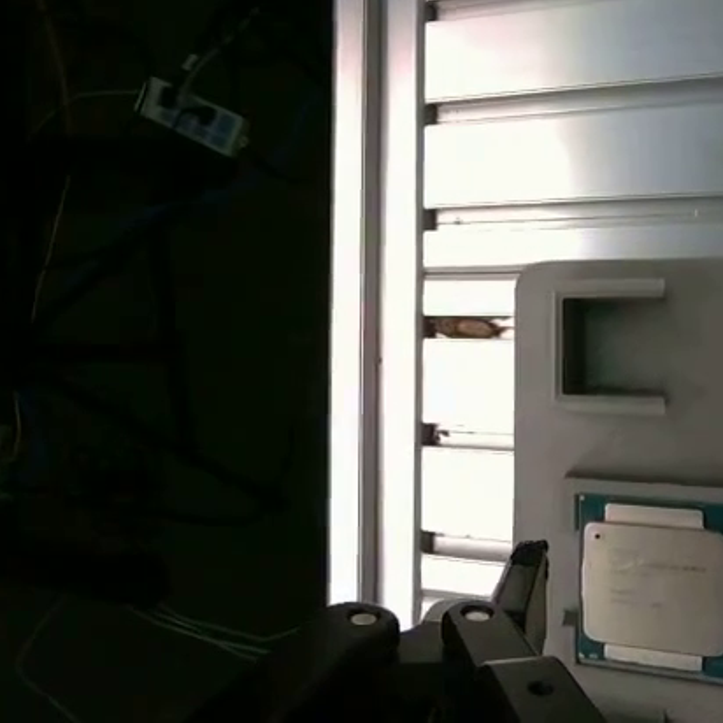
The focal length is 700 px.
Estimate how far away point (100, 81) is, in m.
1.262
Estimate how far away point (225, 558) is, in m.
1.100
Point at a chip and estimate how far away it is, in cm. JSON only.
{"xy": [650, 586], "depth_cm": 21.4}
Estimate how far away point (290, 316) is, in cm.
108.5
